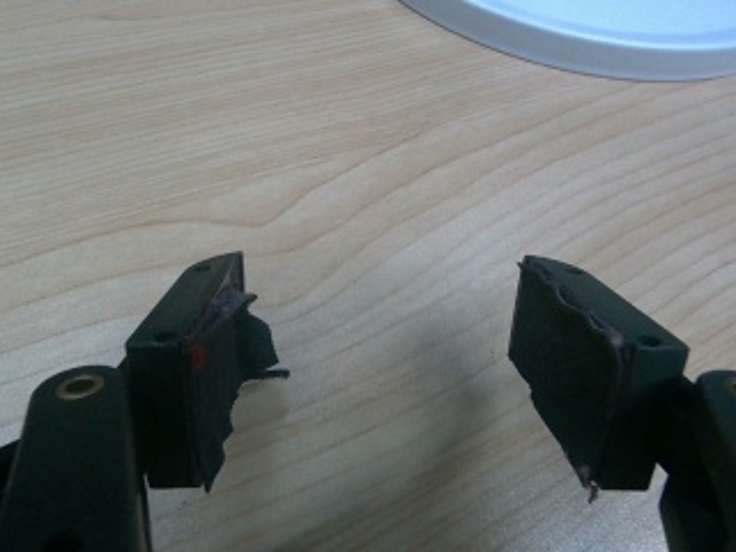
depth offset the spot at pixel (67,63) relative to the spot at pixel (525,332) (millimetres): 65
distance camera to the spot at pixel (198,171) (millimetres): 141
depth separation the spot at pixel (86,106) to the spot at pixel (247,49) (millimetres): 23
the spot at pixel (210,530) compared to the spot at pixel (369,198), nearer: spot at pixel (210,530)
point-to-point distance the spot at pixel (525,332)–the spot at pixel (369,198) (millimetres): 65
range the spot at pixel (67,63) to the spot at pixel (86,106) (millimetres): 23
